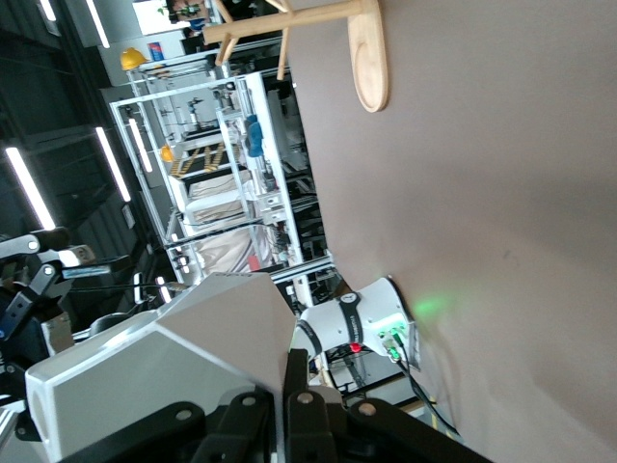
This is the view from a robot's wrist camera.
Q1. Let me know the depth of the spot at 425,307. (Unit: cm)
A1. 79.1cm

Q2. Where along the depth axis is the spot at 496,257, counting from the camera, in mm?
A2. 509mm

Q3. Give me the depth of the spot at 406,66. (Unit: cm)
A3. 60.0cm

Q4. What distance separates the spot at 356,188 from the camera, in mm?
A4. 1026mm

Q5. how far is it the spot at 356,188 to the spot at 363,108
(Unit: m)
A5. 0.258m

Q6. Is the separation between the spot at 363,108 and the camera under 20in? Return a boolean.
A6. false

